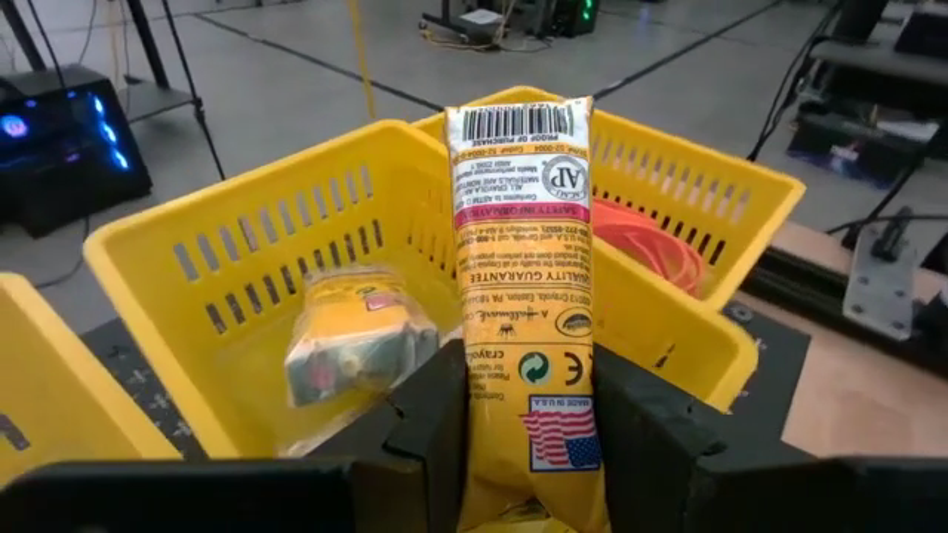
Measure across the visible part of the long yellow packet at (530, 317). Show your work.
Physical size ≈ 2.4 cm
Edge pixels: (462, 320), (591, 315)
Size in pixels = √((591 - 462)² + (320 - 315)²) = 129 px
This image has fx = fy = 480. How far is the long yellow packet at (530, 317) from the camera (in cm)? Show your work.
Depth = focal length · physical size / size in pixels = 480 · 2.4 / 129 = 8.9 cm
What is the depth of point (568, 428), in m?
0.09
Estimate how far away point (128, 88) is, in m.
2.55
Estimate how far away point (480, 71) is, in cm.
340.7
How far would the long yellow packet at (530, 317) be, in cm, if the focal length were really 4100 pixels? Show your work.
Depth = focal length · physical size / size in pixels = 4100 · 2.4 / 129 = 76.3 cm
